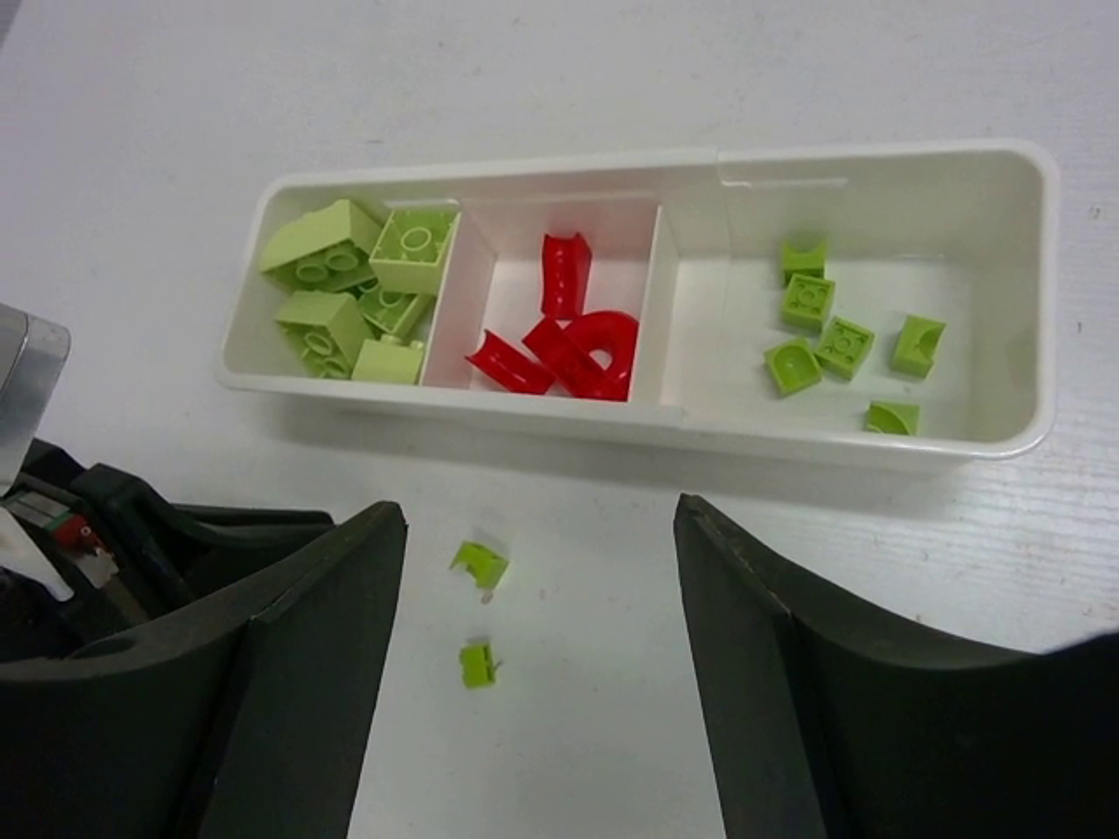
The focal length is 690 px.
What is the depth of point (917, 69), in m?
0.281
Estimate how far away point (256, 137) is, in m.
0.409
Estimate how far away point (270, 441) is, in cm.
34.7
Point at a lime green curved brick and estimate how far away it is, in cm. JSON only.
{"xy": [413, 245], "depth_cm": 29.4}
